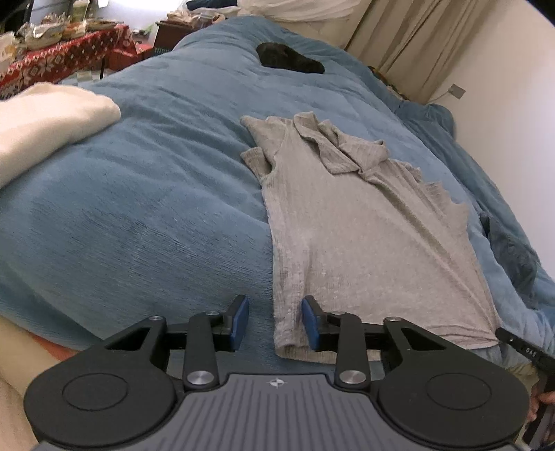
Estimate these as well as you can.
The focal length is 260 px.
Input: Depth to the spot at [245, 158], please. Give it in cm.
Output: 31 centimetres
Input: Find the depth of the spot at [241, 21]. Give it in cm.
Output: 111 centimetres
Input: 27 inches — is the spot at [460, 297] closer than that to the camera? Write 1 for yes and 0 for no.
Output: 1
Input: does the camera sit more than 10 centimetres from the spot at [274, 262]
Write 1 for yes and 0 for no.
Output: 1
